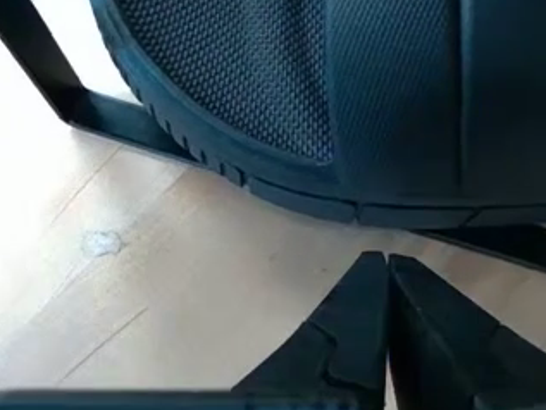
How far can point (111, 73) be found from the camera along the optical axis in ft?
0.521

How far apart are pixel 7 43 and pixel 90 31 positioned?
42 millimetres

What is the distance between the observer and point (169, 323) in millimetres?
133

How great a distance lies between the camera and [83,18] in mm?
167

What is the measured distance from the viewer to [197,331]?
132mm

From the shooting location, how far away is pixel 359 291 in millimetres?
86

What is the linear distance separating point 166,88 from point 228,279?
1.84 inches

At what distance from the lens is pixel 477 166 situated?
0.317ft

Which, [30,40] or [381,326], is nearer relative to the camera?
[381,326]

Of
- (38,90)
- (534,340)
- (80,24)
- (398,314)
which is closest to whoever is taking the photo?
(398,314)

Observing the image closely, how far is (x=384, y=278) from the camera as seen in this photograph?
9.1 centimetres

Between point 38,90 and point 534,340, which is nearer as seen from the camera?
point 534,340

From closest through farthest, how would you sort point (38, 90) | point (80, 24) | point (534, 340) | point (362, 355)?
1. point (362, 355)
2. point (534, 340)
3. point (38, 90)
4. point (80, 24)

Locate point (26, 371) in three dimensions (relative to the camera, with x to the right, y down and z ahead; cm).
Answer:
(-5.3, 3.6, 13.1)

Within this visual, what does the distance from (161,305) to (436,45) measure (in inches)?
3.37

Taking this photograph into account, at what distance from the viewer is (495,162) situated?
9.5 cm

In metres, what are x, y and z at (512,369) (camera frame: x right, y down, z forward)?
(0.027, 0.019, 0.060)

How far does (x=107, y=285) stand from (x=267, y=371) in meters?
0.083

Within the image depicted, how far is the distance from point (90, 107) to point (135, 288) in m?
0.051

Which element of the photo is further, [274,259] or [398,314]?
[274,259]

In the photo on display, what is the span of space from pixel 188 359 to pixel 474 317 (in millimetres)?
75

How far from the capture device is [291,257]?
0.450 ft

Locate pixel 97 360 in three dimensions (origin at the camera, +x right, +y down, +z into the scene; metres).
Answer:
(-0.038, 0.035, 0.131)
